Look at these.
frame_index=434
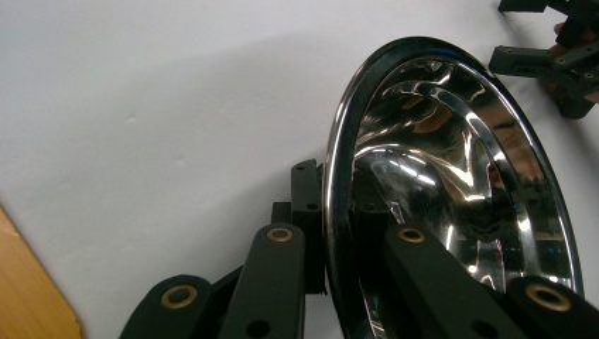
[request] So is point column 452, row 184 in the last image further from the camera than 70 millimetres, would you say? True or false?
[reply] true
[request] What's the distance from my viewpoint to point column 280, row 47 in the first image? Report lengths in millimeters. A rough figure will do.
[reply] Around 167 millimetres.
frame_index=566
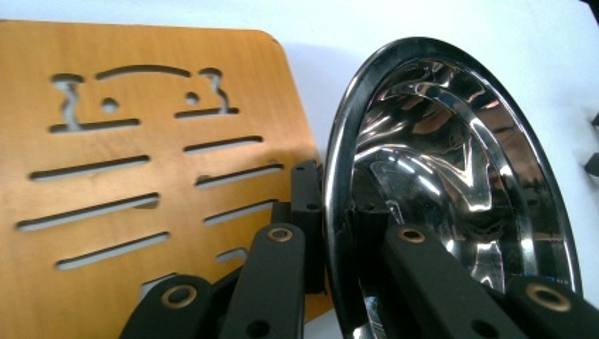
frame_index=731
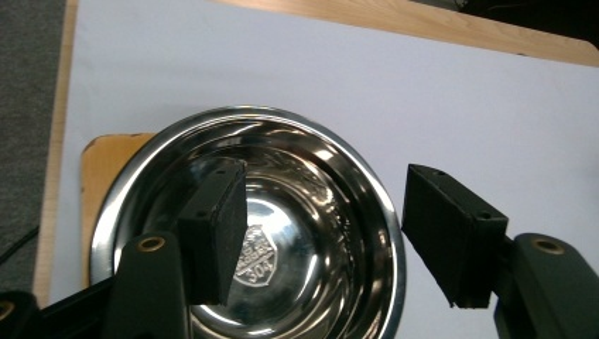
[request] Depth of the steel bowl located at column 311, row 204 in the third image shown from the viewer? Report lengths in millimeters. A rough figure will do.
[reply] Roughly 181 millimetres from the viewpoint.
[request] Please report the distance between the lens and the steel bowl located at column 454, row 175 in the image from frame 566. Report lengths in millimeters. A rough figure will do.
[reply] Roughly 173 millimetres.
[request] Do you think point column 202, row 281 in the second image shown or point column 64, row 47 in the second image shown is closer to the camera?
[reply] Should be point column 202, row 281 in the second image shown.
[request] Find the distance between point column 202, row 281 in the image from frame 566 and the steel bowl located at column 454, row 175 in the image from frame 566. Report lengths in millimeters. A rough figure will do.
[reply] approx 155 millimetres
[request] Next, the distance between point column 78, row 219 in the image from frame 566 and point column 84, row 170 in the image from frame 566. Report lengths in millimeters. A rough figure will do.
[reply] It's about 17 millimetres.
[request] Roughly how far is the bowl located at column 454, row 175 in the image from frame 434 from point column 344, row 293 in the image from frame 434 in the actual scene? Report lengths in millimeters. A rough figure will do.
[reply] That's roughly 129 millimetres.
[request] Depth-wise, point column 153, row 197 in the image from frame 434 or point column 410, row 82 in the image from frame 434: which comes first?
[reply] That would be point column 153, row 197 in the image from frame 434.
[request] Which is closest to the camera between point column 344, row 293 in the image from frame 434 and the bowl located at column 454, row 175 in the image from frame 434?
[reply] It's point column 344, row 293 in the image from frame 434.
